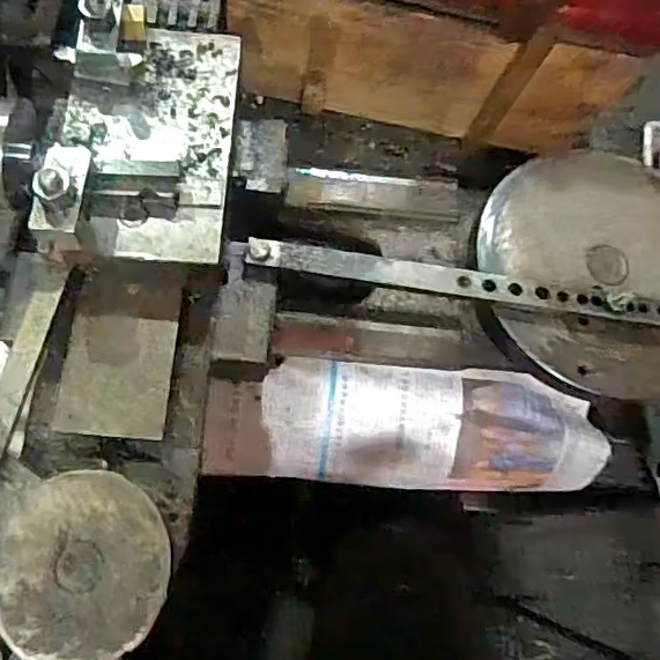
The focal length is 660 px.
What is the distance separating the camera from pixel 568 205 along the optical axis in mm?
511

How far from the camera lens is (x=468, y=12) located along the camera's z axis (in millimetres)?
521

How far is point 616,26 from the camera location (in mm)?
497

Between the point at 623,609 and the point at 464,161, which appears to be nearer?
the point at 464,161

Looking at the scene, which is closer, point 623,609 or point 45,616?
point 45,616

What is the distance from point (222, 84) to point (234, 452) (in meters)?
0.29

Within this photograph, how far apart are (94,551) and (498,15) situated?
0.48 m

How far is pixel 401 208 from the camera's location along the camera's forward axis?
20.62 inches

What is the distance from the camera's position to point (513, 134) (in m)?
0.65

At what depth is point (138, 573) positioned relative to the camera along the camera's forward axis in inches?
14.58

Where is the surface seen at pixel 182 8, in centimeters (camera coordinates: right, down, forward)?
(-11.5, -25.0, 47.9)

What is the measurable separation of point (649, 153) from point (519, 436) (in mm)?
325

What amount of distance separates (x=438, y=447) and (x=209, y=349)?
22.4cm

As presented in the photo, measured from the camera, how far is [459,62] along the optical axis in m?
0.57

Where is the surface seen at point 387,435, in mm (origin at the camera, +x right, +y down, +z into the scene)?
(44, 82, 564)

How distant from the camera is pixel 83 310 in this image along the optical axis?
0.42 metres

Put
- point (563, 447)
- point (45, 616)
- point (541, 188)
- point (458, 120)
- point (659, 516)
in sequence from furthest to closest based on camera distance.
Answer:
1. point (659, 516)
2. point (458, 120)
3. point (563, 447)
4. point (541, 188)
5. point (45, 616)

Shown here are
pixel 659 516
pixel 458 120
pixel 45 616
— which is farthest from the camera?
pixel 659 516

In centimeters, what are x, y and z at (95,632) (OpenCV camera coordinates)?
(-12.7, 15.9, 36.1)

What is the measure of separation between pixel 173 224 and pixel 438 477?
31.7cm

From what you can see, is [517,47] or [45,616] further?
[517,47]

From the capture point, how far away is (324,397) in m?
0.55

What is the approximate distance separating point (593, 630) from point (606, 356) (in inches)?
38.04
